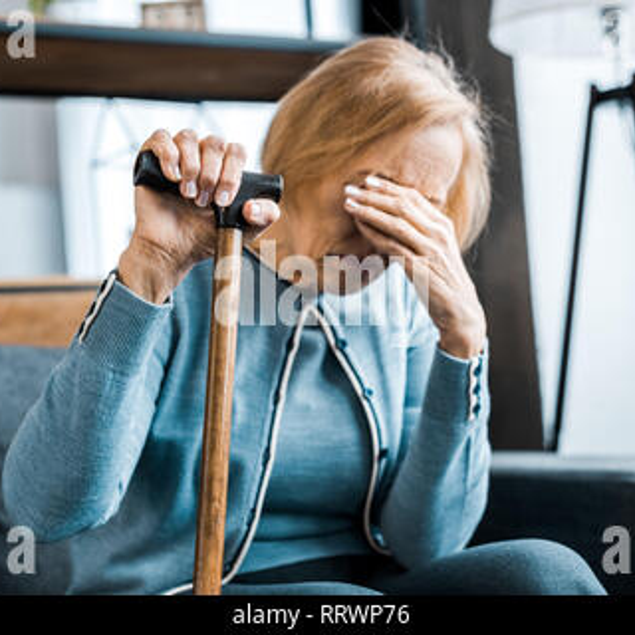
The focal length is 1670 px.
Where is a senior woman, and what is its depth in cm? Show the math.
Position in the image: (302, 378)
Endpoints: (189, 586), (439, 56)
Size in pixels = √((439 - 189)² + (586 - 56)²) = 586 px
Physical size ≈ 57.4 cm
Distance from the camera = focal length · physical size / size in pixels = 1670 · 57.4 / 586 = 163.6 cm
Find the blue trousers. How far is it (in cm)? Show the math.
Position in the image: (433, 576)
Endpoints: (223, 592), (588, 568)
Size in pixels = √((588 - 223)² + (592 - 568)²) = 366 px
Physical size ≈ 35.2 cm
Distance from the camera = focal length · physical size / size in pixels = 1670 · 35.2 / 366 = 160.6 cm
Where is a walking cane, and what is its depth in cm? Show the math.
Position in the image: (217, 362)
Endpoints: (213, 592), (245, 175)
Size in pixels = √((245 - 213)² + (592 - 175)²) = 418 px
Physical size ≈ 33.4 cm
Distance from the camera = focal length · physical size / size in pixels = 1670 · 33.4 / 418 = 133.4 cm
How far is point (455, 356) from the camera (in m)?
1.601
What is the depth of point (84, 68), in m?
2.452
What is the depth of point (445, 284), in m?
1.549
